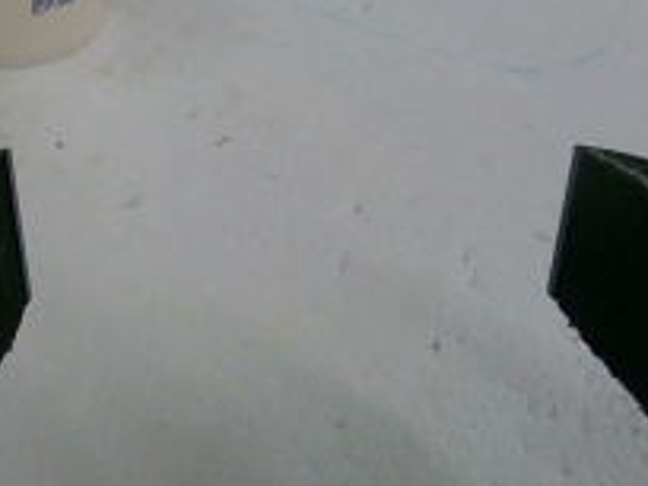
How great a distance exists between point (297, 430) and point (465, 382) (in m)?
0.04

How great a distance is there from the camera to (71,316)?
14.3 centimetres

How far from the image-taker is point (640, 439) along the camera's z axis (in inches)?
5.43

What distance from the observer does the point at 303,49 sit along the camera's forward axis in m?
0.22

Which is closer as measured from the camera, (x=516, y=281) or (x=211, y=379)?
(x=211, y=379)

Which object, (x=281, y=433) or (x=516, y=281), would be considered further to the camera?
(x=516, y=281)

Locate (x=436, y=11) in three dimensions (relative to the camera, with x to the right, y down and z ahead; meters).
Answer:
(0.038, -0.080, 0.242)

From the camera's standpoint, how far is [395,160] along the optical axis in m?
0.19

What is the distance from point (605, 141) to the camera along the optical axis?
0.654ft

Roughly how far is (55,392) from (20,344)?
1.4 cm

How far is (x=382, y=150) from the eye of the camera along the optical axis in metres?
0.19

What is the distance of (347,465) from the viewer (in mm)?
128

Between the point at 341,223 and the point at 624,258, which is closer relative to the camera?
the point at 624,258

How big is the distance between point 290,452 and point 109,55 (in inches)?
5.53

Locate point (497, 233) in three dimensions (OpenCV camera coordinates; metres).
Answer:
(0.041, -0.002, 0.172)

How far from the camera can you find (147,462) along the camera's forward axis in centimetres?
12.3

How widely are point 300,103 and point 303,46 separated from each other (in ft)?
0.10

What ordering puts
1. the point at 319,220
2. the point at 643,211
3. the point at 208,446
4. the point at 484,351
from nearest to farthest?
the point at 643,211, the point at 208,446, the point at 484,351, the point at 319,220

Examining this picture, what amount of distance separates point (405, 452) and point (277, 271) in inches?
1.91

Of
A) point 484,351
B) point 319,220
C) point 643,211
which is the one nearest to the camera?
point 643,211

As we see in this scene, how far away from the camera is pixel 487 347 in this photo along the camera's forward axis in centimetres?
14.9

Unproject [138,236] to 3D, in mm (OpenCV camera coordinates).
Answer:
(-44, -1, 160)

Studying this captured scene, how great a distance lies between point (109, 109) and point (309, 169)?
61mm
